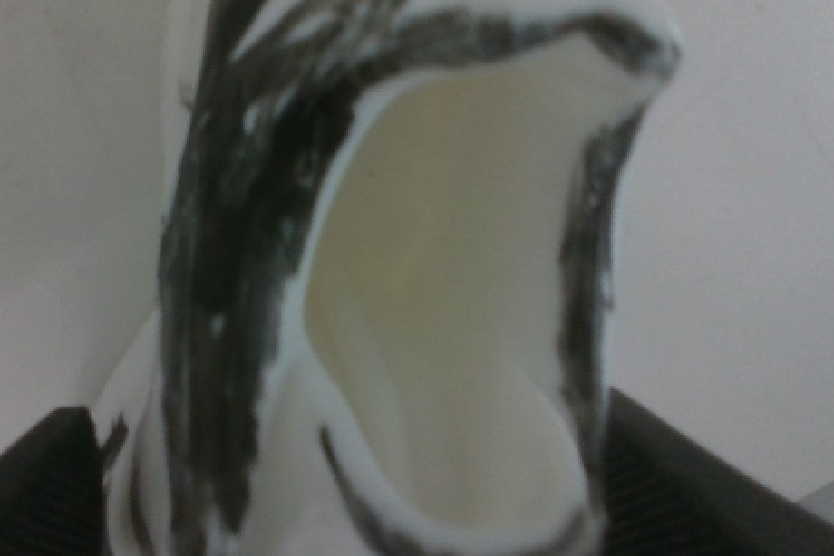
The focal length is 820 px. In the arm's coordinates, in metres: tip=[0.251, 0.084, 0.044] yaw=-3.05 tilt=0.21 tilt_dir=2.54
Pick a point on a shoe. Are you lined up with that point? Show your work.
Shoe: at (408, 274)
Going straight down, the gripper lands at: (351, 456)
Error right in the image ~ 0.012 m
Error up in the image ~ 0.022 m
Image right, in the arm's axes = (cos(yaw), sin(yaw)) = (cos(-3.05), sin(-3.05)) = (-0.996, -0.091)
Image up, in the arm's axes = (-sin(yaw), cos(yaw)) = (0.091, -0.996)
Move = error right * image right + error up * image up = 0.012 * (-0.996, -0.091) + 0.022 * (0.091, -0.996) = (-0.010, -0.023) m
New position = tip + move = (0.251, 0.084) + (-0.010, -0.023) = (0.241, 0.061) m
Length of the move = sqrt((-0.010)**2 + (-0.023)**2) = 0.025 m
Lined up (within 0.02 m)? 0.025 >= 0.02, so no
